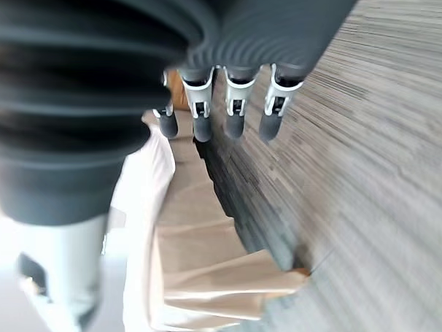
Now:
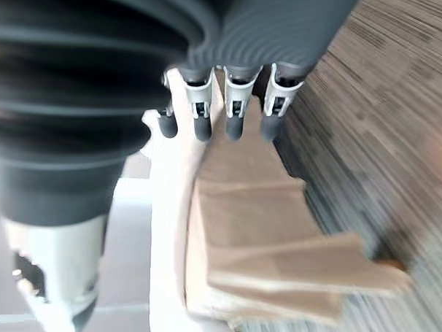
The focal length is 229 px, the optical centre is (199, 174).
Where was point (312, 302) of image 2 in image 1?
[242, 307]
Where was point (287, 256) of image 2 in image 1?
[219, 273]
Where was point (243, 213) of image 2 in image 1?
[190, 246]
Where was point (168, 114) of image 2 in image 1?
on the gripper
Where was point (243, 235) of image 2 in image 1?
[190, 262]
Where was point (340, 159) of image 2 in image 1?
[265, 198]
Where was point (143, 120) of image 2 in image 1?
on the gripper
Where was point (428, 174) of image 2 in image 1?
[310, 205]
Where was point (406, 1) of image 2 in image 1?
hidden
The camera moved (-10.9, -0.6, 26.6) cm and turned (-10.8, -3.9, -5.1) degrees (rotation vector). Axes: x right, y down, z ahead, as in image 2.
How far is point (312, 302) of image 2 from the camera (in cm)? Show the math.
Match in image 1: (242, 307)
Lens distortion: small
With the camera's turn undone = (242, 307) rotated by (10.8, 3.9, 5.1) degrees = (245, 259)
Shift in x = 245 - 312 = -67 px
Pixels from centre = 245 - 199 = 46 px
Depth = (focal length · move right - pixels from centre · move ahead) / shift = (229 · (-10.9) - 46 · 26.6) / (-67) = (-2496.1 - 1223.6) / (-67) = -3719.7 / (-67) = 55.5 cm
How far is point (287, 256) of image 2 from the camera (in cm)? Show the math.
Match in image 1: (219, 273)
Lens distortion: small
With the camera's turn undone = (219, 273) rotated by (10.8, 3.9, 5.1) degrees = (227, 228)
Shift in x = 227 - 287 = -60 px
Pixels from centre = 227 - 199 = 28 px
Depth = (focal length · move right - pixels from centre · move ahead) / shift = (229 · (-10.9) - 28 · 26.6) / (-60) = (-2496.1 - 744.8) / (-60) = -3240.9 / (-60) = 54.0 cm
